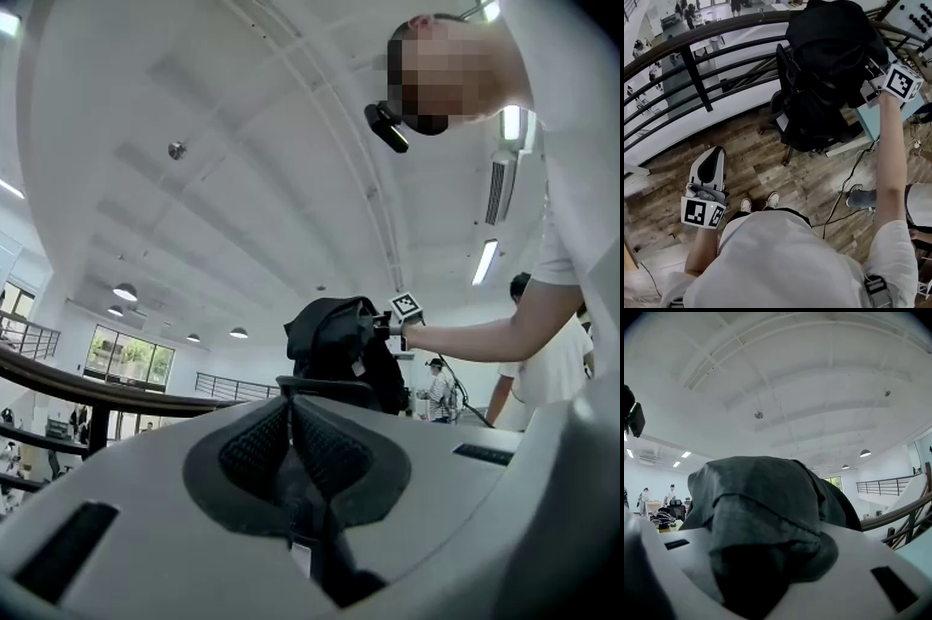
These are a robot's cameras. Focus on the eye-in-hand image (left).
The scene depth at the spot at pixel 178,225 is 2.87 meters.
The scene depth at the spot at pixel 229,392 is 5.96 meters.
The scene depth at the clothing @ 334,345 is 0.37 meters.
The scene depth at the spot at pixel 395,168 is 1.86 meters.
The scene depth at the spot at pixel 367,173 is 1.95 meters.
The scene depth at the spot at pixel 405,171 is 1.87 meters.
In this image, the depth of the spot at pixel 439,219 is roughly 2.46 meters.
In this image, the depth of the spot at pixel 206,180 is roughly 2.15 meters.
